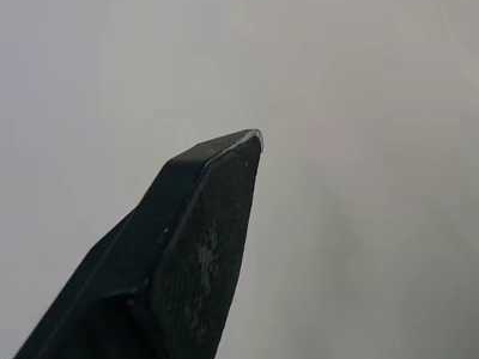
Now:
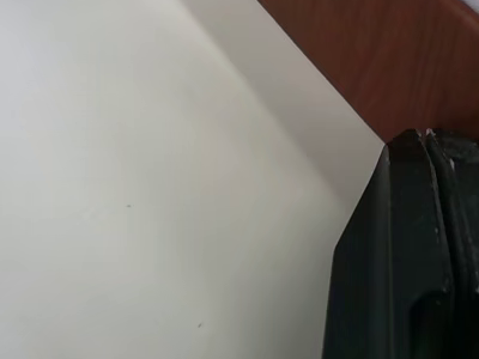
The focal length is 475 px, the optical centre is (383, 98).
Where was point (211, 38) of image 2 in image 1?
out of view
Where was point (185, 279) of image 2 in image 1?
out of view
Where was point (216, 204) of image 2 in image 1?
out of view
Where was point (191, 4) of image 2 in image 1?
out of view
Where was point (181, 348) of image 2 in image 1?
out of view
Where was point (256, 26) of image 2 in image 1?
out of view
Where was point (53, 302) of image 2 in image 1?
out of view
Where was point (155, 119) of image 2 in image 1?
out of view
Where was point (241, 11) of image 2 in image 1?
out of view
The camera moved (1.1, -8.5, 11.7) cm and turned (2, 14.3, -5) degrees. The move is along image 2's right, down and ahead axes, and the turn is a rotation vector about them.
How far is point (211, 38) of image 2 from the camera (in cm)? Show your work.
Match in image 1: out of view, so can't triangulate
Depth by eye ≈ 12.9 cm
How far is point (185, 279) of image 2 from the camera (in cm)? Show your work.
Match in image 1: out of view, so can't triangulate
Depth by eye ≈ 9.2 cm
